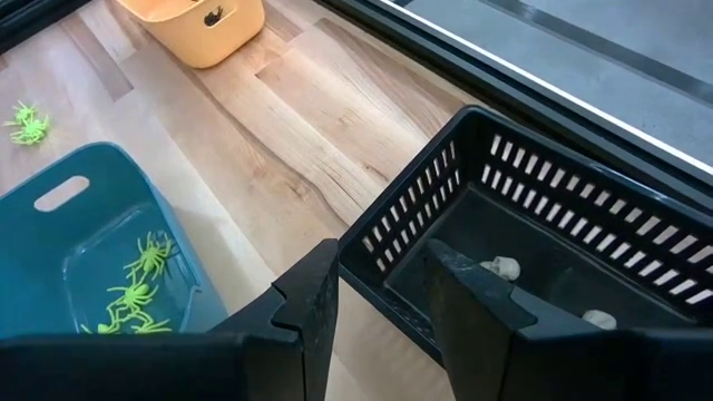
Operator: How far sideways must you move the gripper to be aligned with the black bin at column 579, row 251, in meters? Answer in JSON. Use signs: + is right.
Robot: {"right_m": 0.108}
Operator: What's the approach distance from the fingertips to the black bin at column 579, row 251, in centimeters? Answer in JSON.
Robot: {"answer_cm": 7.2}
